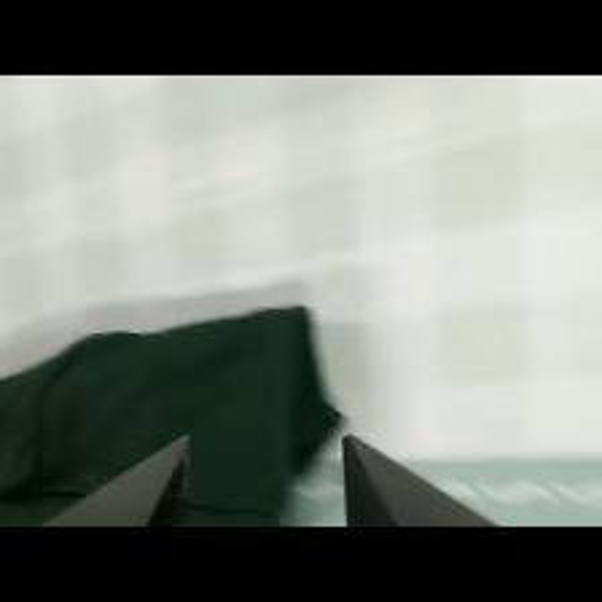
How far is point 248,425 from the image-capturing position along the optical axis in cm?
36.3

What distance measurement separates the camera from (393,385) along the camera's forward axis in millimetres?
339

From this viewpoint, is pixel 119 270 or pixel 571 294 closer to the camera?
pixel 571 294

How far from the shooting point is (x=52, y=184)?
1.428 ft

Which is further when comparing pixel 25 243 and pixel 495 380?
pixel 25 243

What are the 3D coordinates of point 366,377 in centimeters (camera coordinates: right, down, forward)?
(5.9, 2.4, 34.6)

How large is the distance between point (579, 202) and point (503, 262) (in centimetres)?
4.1

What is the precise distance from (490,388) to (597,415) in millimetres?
49

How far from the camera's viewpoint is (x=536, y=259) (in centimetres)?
29.7

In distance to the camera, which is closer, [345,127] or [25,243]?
[345,127]

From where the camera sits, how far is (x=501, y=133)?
29.7 centimetres

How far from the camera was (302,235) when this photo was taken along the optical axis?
1.157ft

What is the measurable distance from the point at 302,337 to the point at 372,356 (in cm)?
4.2

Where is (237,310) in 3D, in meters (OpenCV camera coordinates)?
(-0.015, -0.015, 0.379)

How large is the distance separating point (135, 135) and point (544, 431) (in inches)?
11.69

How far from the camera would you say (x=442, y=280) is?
32.0 centimetres

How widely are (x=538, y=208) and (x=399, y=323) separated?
0.088 m

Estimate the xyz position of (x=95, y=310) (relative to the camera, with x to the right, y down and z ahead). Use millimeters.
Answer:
(-117, -17, 434)

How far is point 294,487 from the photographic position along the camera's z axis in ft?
1.230

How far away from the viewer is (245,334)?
1.211ft

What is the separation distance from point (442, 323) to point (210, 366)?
13.9cm
